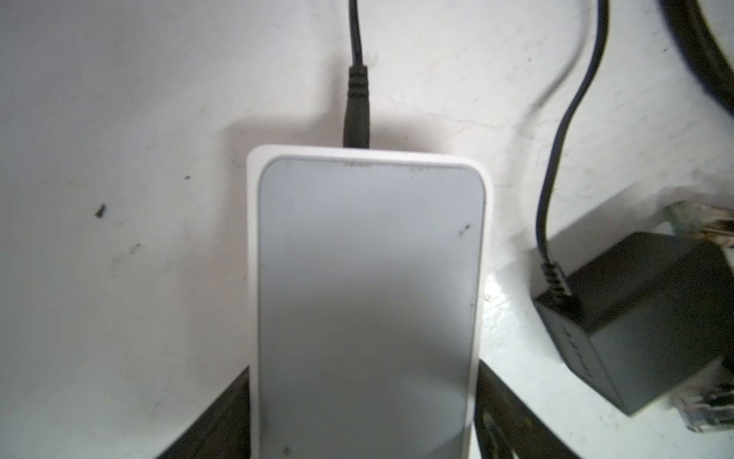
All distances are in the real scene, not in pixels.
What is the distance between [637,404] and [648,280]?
38 mm

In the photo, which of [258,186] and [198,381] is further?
[198,381]

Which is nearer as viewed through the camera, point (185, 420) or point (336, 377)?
point (336, 377)

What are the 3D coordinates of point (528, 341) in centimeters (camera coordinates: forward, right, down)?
(10.6, 6.7, 4.6)

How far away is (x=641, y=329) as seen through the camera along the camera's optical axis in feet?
0.27

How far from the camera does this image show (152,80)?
85mm

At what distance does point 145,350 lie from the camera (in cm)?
9.6

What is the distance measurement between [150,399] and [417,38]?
0.16m

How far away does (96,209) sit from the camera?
88 millimetres

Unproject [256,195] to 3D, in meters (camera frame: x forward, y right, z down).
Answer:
(0.068, -0.029, -0.007)

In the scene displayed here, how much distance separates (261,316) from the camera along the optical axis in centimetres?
7.1

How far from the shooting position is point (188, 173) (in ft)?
0.29

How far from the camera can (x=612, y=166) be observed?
0.10 m

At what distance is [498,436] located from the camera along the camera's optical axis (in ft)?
0.25

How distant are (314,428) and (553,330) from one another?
9.4 centimetres

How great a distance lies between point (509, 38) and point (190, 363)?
0.16 meters
